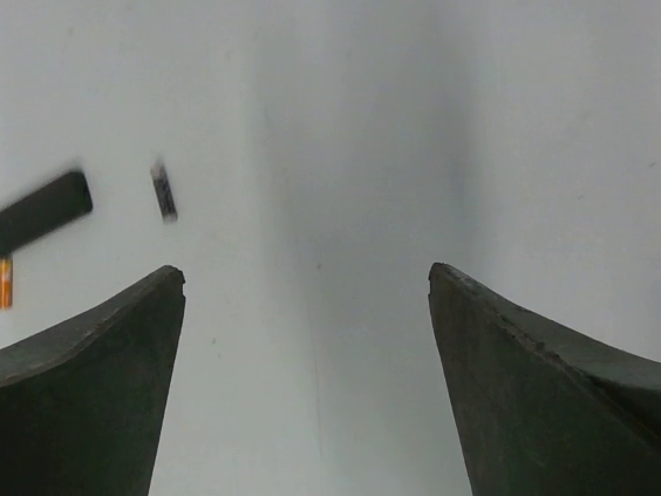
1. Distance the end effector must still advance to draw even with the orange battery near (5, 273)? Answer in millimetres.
160 mm
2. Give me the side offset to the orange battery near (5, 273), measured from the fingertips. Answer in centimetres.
Left by 26.8 cm
